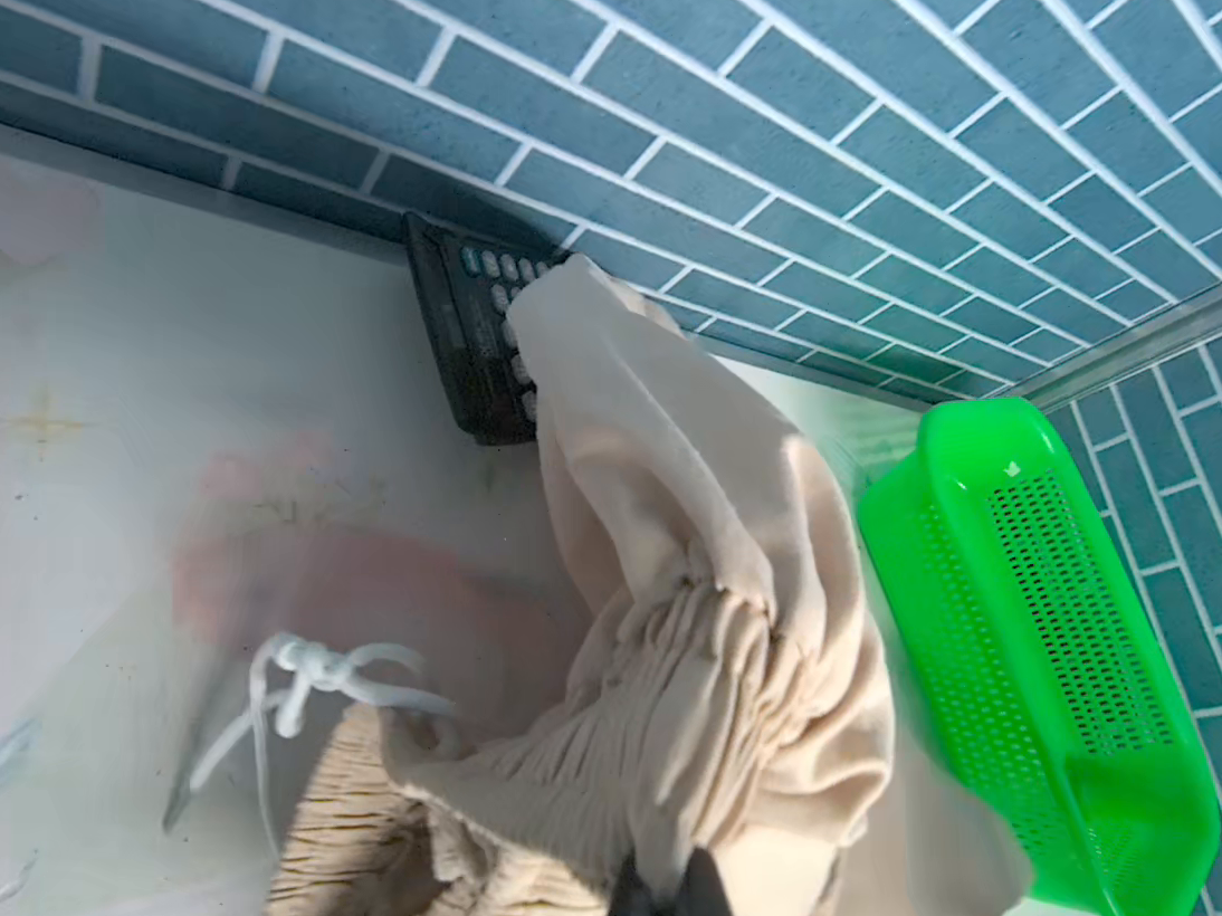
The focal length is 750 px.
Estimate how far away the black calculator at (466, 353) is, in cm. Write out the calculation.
True size: about 10.9 cm
Edges: (459, 425), (479, 239)
Size in the image = sqrt((479 - 459)^2 + (425 - 239)^2) = 187 px
Depth = focal length * true size / size in the image = 750 * 10.9 / 187 = 43.7 cm
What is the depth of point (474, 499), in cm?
40.7
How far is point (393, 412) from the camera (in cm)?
39.6
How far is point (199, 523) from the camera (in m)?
0.320
